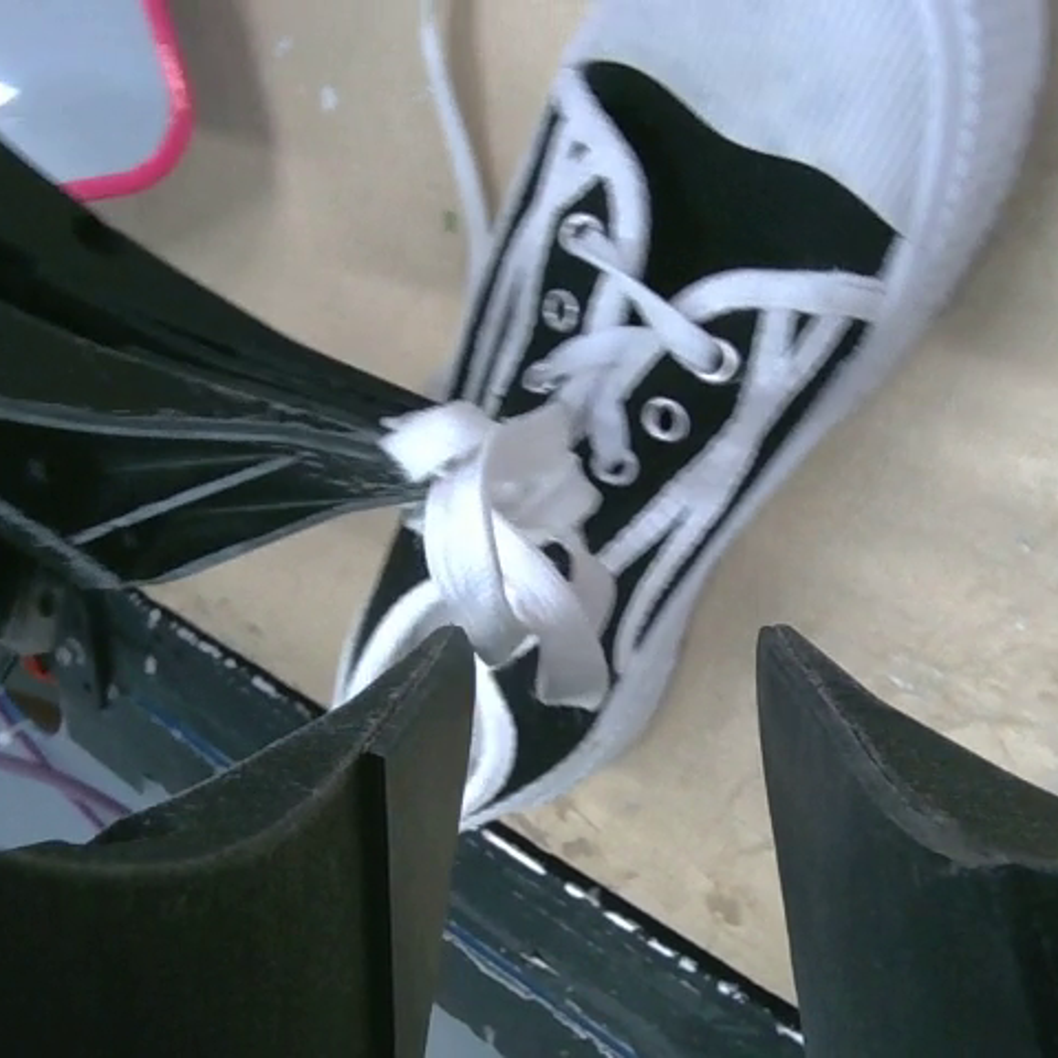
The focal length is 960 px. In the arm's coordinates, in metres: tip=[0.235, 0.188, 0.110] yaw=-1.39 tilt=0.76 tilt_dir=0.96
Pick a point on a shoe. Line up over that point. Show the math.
Shoe: at (719, 258)
Where the gripper would land: (850, 475)
Offset right in the picture ≈ -0.012 m
Offset up in the picture ≈ 0.052 m
Picture right, in the arm's axes = (cos(yaw), sin(yaw)) = (cos(-1.39), sin(-1.39)) = (0.180, -0.984)
Picture up, in the arm's axes = (-sin(yaw), cos(yaw)) = (0.984, 0.180)
Move = offset right × picture right + offset up × picture up = -0.012 × (0.180, -0.984) + 0.052 × (0.984, 0.180) = (0.049, 0.021) m
New position = tip + move = (0.235, 0.188) + (0.049, 0.021) = (0.284, 0.209) m
Length of the move = √(0.049² + 0.021²) = 0.053 m
Lined up before the move (within 0.02 m)? 0.053 ≥ 0.02, so no
